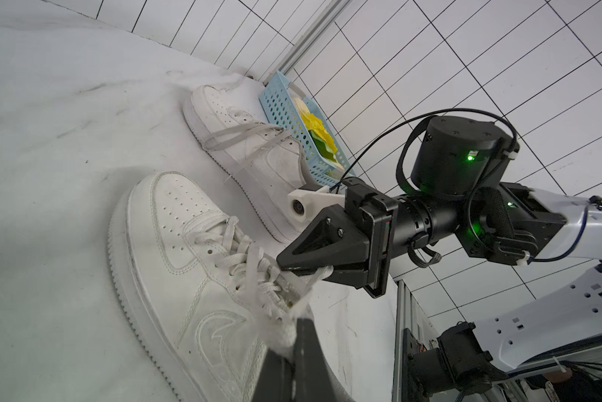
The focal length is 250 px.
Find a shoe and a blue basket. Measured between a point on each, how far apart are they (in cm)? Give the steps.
Shoe: at (255, 150), depth ≈ 35.9 cm
Blue basket: at (278, 104), depth ≈ 60.4 cm
Gap in the image plane ≈ 14.5 cm
Depth gap = 60.4 − 35.9 = 24.5 cm
Straight-line distance = √(gap in the image plane² + depth gap²) = √(14.5² + 24.5²) = 28.5 cm
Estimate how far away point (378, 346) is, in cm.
46.3
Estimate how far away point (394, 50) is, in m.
0.65
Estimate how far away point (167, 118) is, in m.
0.36
